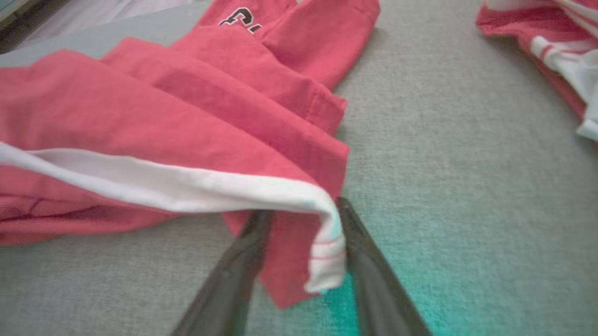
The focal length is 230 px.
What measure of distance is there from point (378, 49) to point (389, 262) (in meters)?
0.145

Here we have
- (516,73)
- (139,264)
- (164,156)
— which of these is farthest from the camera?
(516,73)

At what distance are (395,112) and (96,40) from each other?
0.331 metres

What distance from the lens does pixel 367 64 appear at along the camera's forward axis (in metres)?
0.154

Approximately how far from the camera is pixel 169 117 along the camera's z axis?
9.6 centimetres

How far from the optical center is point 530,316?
8.5 centimetres

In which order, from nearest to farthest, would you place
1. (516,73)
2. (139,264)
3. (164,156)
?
(164,156) → (139,264) → (516,73)

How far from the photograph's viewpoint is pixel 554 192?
102 mm

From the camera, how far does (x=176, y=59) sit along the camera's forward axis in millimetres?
109

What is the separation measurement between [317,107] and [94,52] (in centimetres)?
26.2

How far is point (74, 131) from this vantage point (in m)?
0.094

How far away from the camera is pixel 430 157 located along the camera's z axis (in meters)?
0.117

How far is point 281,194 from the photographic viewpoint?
0.085 meters

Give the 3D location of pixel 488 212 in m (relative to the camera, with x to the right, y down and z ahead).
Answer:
(0.086, 0.011, 0.102)

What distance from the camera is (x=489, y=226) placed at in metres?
0.100

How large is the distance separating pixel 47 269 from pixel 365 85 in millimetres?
213

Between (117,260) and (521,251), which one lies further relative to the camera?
(117,260)

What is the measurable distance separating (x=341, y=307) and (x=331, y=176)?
0.056 metres

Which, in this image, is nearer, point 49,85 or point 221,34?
point 49,85

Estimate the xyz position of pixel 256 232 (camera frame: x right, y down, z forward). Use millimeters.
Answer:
(-16, 17, 85)

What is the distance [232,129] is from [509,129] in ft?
0.469

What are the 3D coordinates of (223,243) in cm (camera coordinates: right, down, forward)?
(-3.7, 2.7, 11.1)

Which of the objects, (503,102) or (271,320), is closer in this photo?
(271,320)
